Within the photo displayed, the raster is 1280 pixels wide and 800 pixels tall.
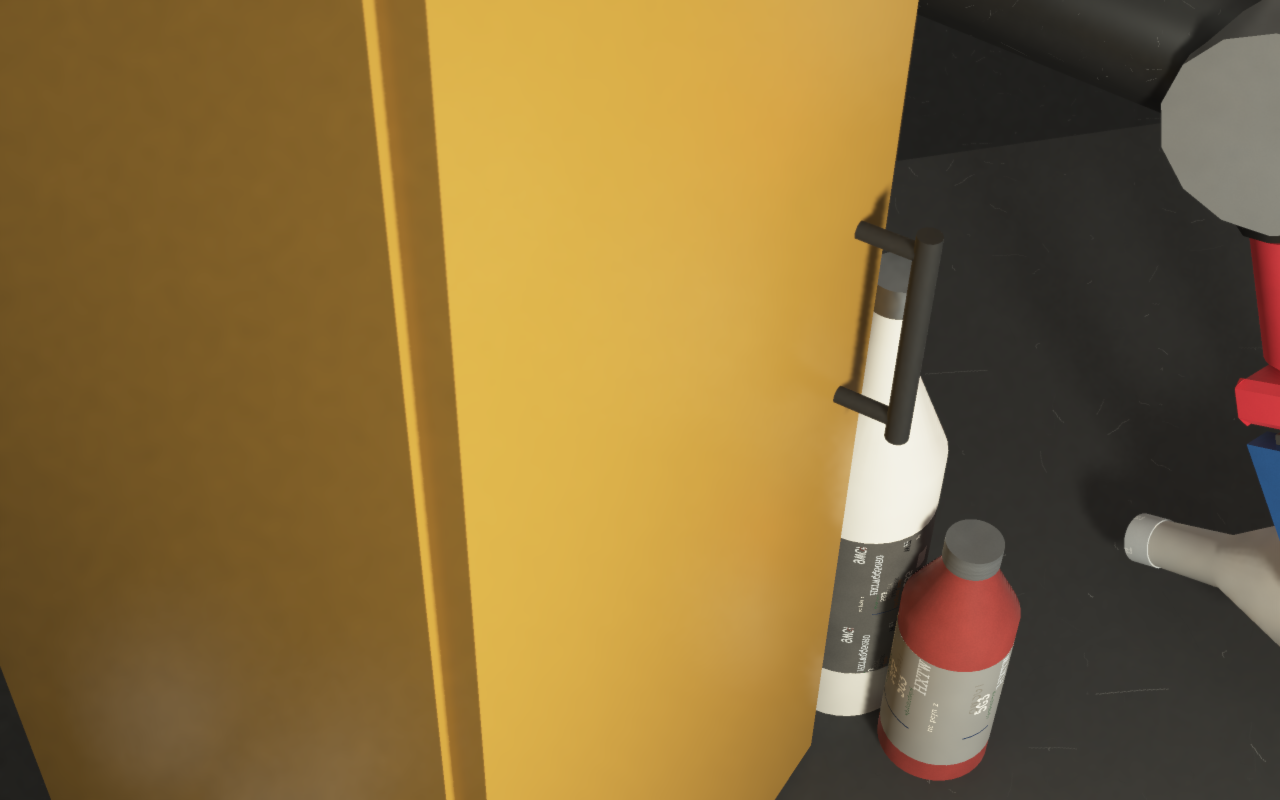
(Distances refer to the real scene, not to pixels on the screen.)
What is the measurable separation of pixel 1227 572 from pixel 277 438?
2.163 ft

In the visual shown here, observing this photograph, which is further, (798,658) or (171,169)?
(798,658)

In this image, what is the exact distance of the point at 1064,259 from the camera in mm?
1324

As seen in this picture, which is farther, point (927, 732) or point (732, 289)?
point (927, 732)

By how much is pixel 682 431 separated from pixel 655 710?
0.501 feet

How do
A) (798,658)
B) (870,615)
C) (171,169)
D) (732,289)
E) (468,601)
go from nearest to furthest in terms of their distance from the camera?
(171,169) < (468,601) < (732,289) < (798,658) < (870,615)

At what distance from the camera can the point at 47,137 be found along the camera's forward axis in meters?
0.49

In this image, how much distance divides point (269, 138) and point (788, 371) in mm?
312

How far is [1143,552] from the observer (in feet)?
3.51

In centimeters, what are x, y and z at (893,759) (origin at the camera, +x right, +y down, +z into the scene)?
(14.2, 20.2, 100.3)

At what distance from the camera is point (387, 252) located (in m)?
0.44

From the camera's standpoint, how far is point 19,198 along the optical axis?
523 mm

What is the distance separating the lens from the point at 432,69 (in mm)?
400

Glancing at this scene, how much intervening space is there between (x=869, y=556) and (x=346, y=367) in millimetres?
496

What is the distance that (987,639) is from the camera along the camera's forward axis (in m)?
0.92

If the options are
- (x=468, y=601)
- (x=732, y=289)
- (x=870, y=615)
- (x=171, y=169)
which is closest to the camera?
(x=171, y=169)

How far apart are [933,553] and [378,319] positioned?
710mm

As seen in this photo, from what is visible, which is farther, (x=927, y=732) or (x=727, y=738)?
(x=927, y=732)

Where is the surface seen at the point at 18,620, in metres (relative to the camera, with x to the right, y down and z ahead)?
(-0.252, 0.089, 0.726)

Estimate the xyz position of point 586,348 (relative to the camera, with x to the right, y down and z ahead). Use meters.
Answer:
(-0.016, -0.015, 0.532)

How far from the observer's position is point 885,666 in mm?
1003

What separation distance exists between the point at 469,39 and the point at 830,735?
0.68m

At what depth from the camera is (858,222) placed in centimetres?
71.3
